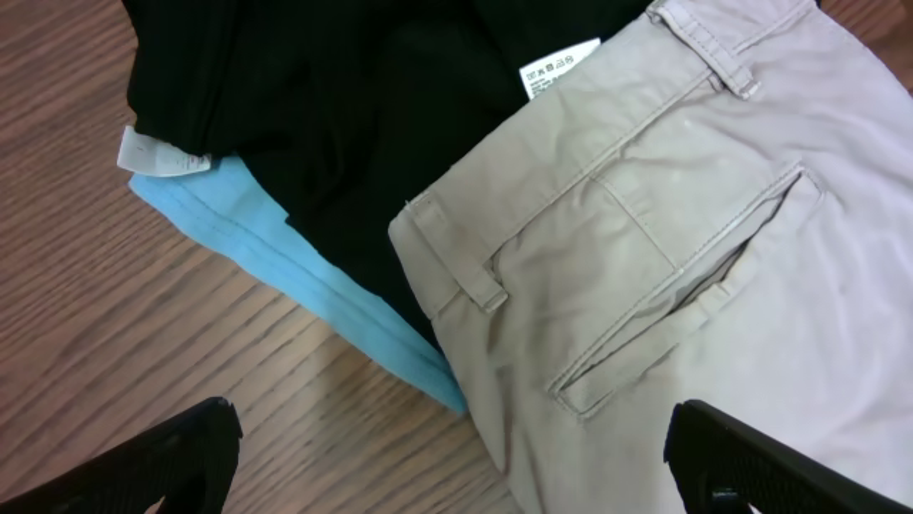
> What lateral direction should the gripper take to retreat from the light-blue shirt at column 301, row 271?
right
> Ignoring left and right, is the black shirt at column 358, row 114 up or down from the light-blue shirt at column 301, row 271 in the picture?
up
> Which sideways move, left or right, gets the gripper away from the black shirt at column 358, row 114?
right
